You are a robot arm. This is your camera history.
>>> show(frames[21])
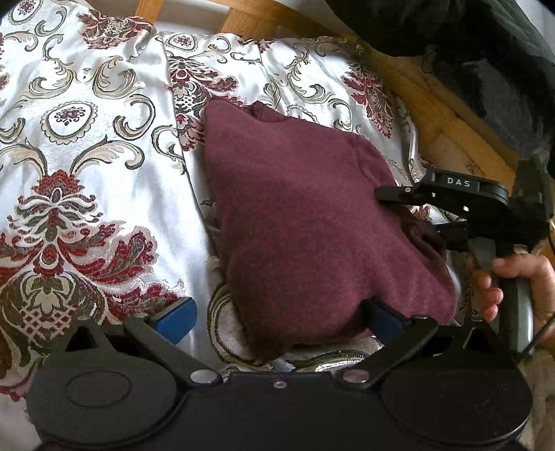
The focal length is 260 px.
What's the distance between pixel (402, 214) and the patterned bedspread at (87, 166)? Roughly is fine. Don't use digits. Three hundred five millimetres
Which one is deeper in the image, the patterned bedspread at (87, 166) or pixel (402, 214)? Pixel (402, 214)
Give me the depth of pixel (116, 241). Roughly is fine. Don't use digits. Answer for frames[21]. One hundred forty-seven millimetres
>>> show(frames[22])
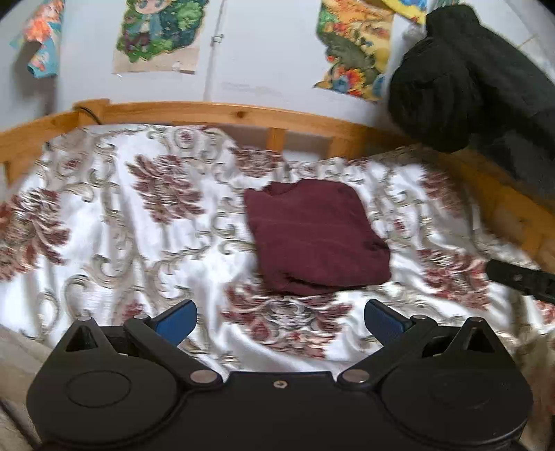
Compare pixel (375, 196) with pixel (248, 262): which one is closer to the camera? Pixel (248, 262)
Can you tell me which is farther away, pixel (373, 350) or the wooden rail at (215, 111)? The wooden rail at (215, 111)
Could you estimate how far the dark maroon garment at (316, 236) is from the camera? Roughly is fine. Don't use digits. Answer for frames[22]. Four hundred five millimetres
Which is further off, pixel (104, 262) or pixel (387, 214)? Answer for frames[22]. Pixel (387, 214)
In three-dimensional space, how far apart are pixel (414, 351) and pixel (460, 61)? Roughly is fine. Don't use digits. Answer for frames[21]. Five hundred forty-seven millimetres
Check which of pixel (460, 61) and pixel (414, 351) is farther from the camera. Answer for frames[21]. Pixel (460, 61)
